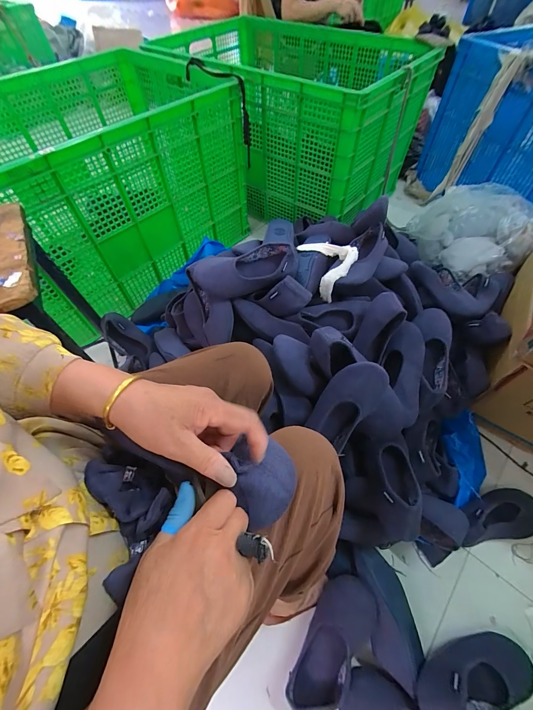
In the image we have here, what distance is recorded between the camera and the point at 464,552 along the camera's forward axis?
676mm

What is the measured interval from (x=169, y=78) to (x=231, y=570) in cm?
163.7

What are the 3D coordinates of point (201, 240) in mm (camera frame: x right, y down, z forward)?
(-264, -460, 1158)

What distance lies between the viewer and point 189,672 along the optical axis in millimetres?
184

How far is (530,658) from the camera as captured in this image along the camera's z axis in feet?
1.873

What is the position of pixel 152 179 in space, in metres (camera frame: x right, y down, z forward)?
(-0.354, -0.543, 0.890)

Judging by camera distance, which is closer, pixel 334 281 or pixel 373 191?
pixel 334 281

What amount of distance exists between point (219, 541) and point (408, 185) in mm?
1876

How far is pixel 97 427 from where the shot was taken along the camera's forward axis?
1.162 feet

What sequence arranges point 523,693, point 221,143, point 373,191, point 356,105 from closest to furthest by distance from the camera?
point 523,693 < point 356,105 < point 221,143 < point 373,191

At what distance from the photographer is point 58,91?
3.616 feet

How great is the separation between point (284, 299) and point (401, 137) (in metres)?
1.126

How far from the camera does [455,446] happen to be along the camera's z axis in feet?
2.454

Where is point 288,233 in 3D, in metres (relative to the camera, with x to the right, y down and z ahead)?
(0.061, -0.335, 0.789)

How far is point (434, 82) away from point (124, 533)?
242.7 cm

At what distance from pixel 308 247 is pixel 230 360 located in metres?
0.500

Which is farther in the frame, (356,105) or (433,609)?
(356,105)

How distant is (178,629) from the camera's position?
191mm

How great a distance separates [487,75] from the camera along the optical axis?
113.8 centimetres

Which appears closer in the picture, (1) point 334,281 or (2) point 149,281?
(1) point 334,281

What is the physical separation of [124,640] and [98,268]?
0.962 metres

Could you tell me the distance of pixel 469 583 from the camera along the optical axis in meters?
0.645

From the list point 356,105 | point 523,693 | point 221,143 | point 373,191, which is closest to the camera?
point 523,693
